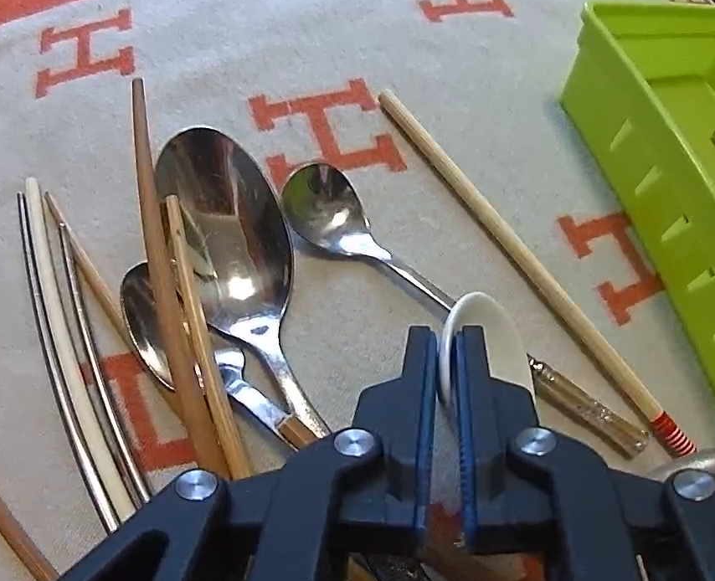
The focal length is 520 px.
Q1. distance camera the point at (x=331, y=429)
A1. 14.3 centimeters

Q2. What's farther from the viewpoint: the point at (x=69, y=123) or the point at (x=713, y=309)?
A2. the point at (x=69, y=123)

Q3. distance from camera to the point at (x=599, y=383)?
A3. 15.3 centimeters

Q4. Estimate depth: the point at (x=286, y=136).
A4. 17.5 centimeters

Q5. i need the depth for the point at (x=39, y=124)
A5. 16.7 centimeters

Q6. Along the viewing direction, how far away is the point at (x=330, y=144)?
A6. 17.5 centimeters

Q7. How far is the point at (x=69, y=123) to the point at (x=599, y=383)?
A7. 21.1 centimeters

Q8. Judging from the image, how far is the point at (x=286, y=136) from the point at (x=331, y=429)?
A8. 9.9 centimeters

